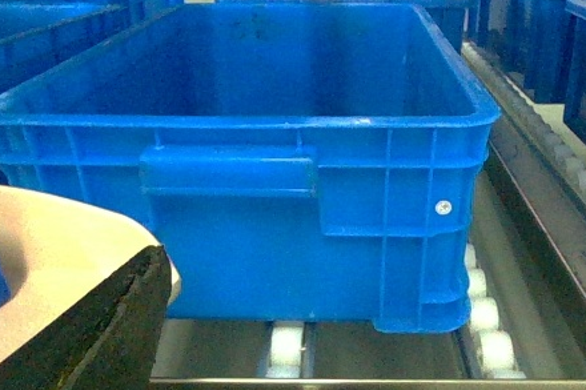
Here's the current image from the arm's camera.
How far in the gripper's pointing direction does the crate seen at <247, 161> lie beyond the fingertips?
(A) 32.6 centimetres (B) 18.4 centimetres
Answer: B
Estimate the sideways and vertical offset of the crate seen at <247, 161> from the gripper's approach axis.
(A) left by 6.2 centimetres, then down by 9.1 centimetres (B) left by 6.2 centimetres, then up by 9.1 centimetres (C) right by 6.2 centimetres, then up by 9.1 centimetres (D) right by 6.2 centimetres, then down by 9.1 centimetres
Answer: A
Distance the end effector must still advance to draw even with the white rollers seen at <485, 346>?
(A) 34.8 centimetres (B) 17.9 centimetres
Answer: B
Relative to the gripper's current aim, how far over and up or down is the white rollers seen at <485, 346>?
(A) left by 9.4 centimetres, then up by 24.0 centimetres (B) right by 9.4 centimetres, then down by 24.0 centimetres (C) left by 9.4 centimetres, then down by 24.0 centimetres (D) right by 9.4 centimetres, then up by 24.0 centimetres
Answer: B
